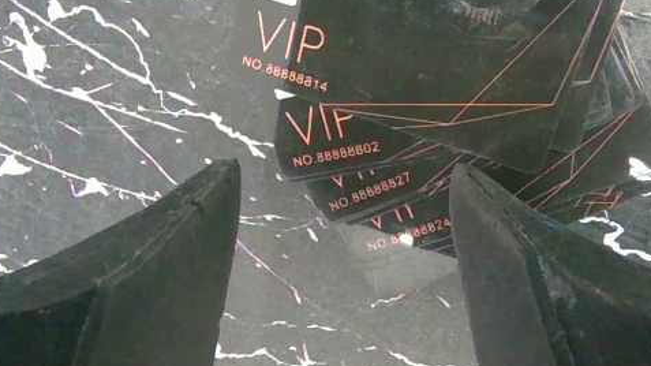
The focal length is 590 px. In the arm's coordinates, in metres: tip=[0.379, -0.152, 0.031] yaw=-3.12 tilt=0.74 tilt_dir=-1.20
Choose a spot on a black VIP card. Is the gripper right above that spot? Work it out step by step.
Black VIP card: pixel (423, 63)
Going straight down, the gripper lands at: (354, 165)
Gap right in the image ≈ 0.020 m
Gap up in the image ≈ 0.029 m
Image right, in the arm's axes = (cos(yaw), sin(yaw)) = (cos(-3.12), sin(-3.12)) = (-1.000, -0.022)
Image up, in the arm's axes = (-sin(yaw), cos(yaw)) = (0.022, -1.000)
Move = gap right × image right + gap up × image up = 0.020 × (-1.000, -0.022) + 0.029 × (0.022, -1.000) = (-0.019, -0.029) m
New position = tip + move = (0.379, -0.152) + (-0.019, -0.029) = (0.360, -0.181) m
Distance to move = √((-0.019)² + (-0.029)²) = 0.035 m
Lined up (within 0.02 m)? 0.035 ≥ 0.02, so no
